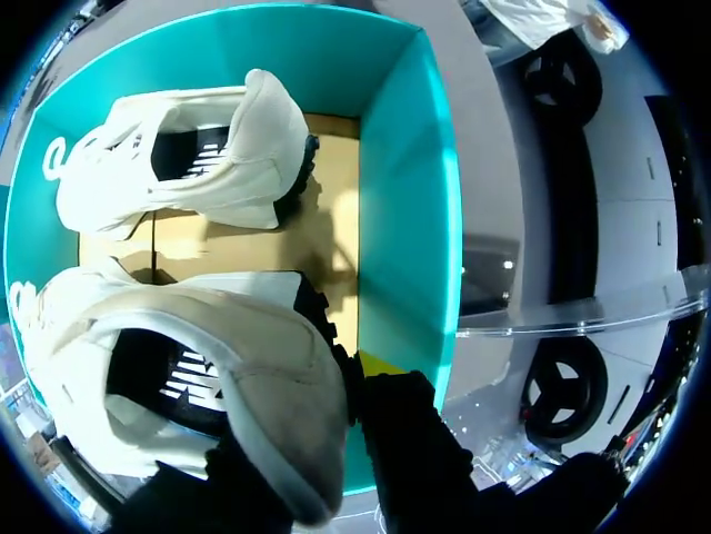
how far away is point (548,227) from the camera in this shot Depth: 32.2 cm.
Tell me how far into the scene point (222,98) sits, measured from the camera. The depth is 10.5 cm.
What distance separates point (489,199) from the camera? Its depth is about 27.2 cm.
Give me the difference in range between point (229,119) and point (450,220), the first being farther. Roughly 3.9 cm farther from the camera.
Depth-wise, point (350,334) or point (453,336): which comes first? Point (453,336), by the look of it.
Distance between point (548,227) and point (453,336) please Best guess: 41.2 cm.
